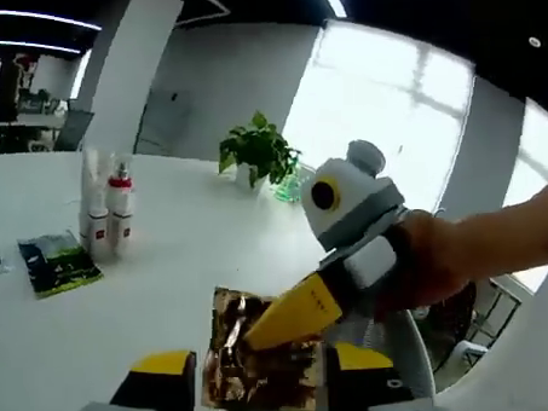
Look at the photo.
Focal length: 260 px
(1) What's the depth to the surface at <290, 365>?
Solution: The depth is 0.10 m.
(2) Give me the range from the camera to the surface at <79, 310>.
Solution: It's roughly 0.23 m from the lens.
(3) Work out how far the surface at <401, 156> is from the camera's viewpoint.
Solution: Looks like 2.20 m.
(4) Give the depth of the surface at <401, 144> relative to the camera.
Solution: Depth: 2.19 m.
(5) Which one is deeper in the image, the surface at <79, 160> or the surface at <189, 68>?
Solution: The surface at <189, 68> is more distant.
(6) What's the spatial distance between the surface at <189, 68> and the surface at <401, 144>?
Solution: I'd say 2.86 m.
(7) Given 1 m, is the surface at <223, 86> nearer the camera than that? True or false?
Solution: false
